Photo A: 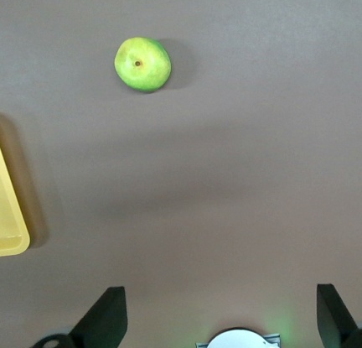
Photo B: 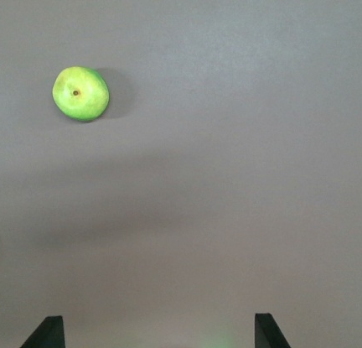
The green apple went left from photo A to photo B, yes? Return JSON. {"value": "yes"}
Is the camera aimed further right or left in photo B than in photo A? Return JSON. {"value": "right"}
